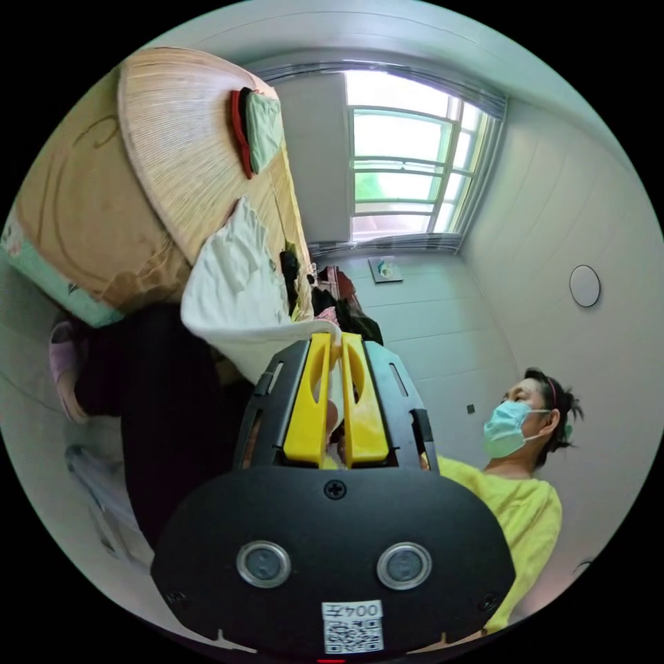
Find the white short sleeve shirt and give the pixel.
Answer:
(238, 290)

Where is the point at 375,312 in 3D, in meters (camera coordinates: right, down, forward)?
(0.560, -0.330, 2.521)

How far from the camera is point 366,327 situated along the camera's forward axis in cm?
132.4

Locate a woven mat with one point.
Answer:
(187, 159)

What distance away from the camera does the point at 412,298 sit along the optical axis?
255.7 centimetres

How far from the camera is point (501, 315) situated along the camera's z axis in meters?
2.151

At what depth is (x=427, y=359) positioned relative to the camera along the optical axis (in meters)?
2.206

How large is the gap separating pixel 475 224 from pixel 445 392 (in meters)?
2.475

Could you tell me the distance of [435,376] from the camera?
2114 mm

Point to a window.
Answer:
(401, 173)

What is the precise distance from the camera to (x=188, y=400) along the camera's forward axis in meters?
0.211

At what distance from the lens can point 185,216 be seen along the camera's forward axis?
0.212 meters

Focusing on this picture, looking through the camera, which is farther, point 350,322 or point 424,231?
point 424,231

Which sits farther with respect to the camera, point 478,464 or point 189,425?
point 478,464

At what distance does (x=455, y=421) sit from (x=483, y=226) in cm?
265.7

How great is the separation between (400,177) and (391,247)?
1.081 metres

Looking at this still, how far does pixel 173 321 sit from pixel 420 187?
3017mm

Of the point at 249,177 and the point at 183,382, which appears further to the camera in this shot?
the point at 249,177

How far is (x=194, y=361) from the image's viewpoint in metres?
0.239

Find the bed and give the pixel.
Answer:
(90, 207)

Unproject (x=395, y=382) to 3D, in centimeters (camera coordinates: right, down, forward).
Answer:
(2.9, 2.1, 8.6)
